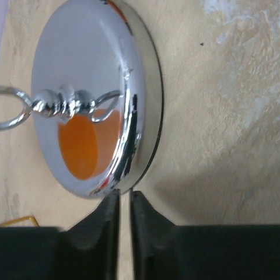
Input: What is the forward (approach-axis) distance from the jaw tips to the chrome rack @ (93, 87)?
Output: 4.9 centimetres
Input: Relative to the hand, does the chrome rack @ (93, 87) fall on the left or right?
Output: left
